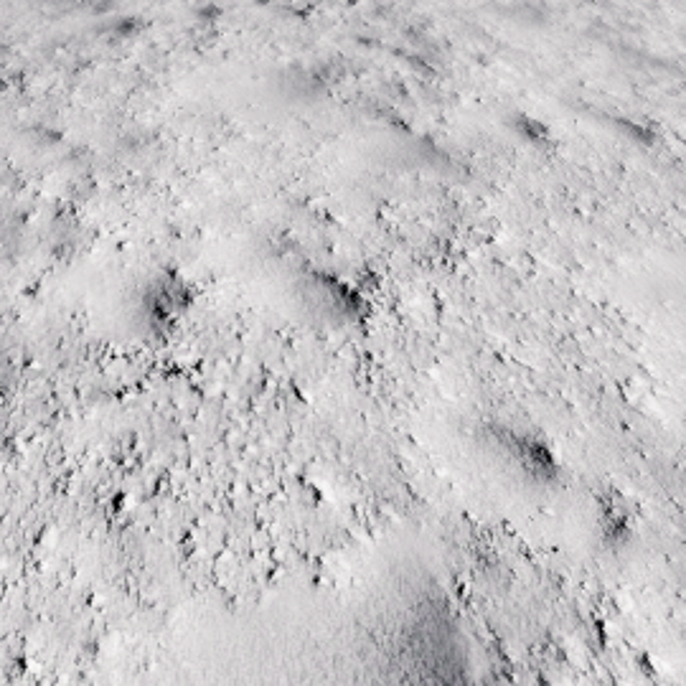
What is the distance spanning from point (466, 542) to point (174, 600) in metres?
1.28

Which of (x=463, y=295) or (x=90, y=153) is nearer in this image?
(x=463, y=295)

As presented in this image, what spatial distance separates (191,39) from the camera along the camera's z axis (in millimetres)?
8278

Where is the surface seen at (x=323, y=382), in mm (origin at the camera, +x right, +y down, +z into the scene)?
(-125, 177, 4443)

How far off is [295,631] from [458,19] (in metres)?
8.36

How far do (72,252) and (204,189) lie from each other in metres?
1.23

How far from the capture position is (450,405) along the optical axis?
14.8 ft

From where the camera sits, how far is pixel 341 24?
9241 mm

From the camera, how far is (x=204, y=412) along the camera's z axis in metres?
4.10

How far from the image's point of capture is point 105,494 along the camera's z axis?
3617 mm

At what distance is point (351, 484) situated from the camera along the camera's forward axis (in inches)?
157

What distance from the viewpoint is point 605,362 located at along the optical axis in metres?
5.05

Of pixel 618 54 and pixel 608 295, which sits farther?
pixel 618 54

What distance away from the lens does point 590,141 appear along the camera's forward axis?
746 centimetres

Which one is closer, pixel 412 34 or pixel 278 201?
pixel 278 201

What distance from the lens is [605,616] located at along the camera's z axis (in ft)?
12.4

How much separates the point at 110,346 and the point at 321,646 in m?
1.80

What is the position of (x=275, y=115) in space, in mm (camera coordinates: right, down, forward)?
(-564, -1958, 6845)

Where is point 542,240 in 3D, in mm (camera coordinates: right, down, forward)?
(1316, -752, 5964)

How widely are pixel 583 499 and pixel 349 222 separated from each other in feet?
7.61

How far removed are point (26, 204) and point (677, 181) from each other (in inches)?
202

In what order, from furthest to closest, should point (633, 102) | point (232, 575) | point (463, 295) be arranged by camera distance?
point (633, 102) → point (463, 295) → point (232, 575)

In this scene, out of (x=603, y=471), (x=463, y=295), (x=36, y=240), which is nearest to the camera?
(x=603, y=471)
